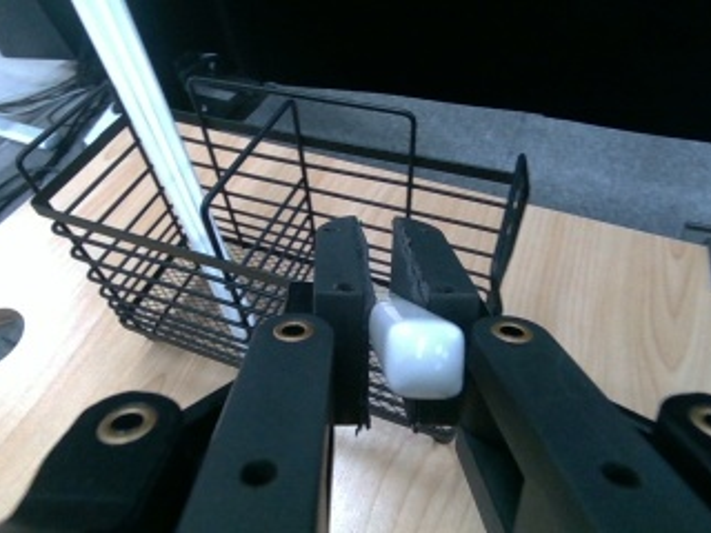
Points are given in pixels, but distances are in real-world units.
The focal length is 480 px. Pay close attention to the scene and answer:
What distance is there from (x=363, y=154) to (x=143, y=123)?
0.109 metres

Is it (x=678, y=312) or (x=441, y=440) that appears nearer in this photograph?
(x=441, y=440)

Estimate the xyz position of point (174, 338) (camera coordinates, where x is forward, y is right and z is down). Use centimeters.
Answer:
(28.0, -10.7, 4.2)

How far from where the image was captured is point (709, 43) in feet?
2.778

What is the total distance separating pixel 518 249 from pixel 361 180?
0.133m

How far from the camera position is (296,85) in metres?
1.371

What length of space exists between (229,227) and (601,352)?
26.6cm

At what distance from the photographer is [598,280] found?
0.319m

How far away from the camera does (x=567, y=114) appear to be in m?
1.070

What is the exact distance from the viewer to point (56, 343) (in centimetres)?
31.3

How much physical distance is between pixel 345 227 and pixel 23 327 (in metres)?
0.325

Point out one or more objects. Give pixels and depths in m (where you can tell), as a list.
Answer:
- basket (516, 194)
- white stick (149, 134): 0.232 m
- white utensil (418, 354): 0.078 m

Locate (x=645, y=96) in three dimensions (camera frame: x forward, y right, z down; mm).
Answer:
(965, 576, -338)

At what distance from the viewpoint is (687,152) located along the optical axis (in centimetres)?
128.7

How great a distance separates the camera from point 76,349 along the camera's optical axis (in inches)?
12.14

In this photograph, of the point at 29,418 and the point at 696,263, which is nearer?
the point at 29,418

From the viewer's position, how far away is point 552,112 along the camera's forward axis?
109.1 centimetres

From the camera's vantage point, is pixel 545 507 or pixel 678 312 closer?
pixel 545 507
